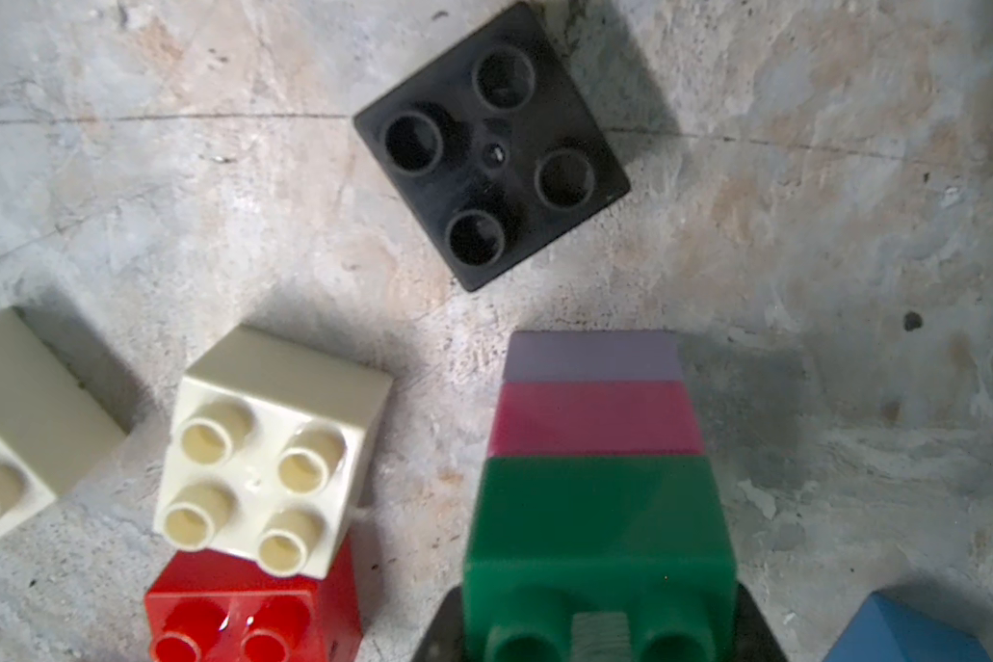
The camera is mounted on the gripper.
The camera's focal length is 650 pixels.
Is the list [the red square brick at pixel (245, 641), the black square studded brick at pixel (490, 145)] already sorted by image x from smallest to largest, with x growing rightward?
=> Yes.
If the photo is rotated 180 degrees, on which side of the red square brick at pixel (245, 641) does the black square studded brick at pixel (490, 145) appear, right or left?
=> Left.
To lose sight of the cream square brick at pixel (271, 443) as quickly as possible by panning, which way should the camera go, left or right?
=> Right.
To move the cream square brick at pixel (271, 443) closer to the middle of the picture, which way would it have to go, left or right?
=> Right.
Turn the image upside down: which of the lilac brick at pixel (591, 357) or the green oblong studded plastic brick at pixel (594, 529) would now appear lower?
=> The lilac brick.
